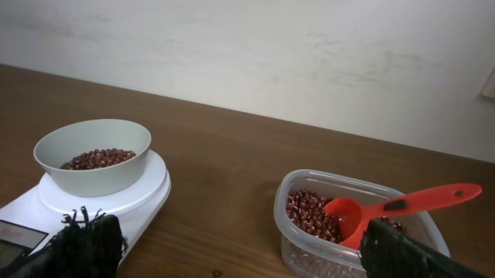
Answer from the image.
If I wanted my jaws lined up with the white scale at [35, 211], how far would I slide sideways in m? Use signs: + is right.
-0.231
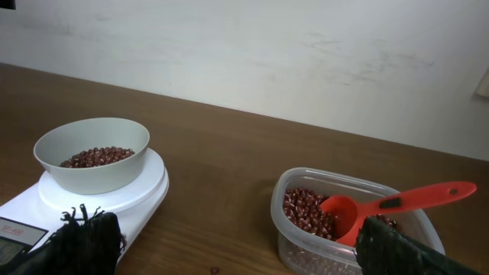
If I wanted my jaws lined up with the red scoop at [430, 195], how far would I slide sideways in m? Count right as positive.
+0.149
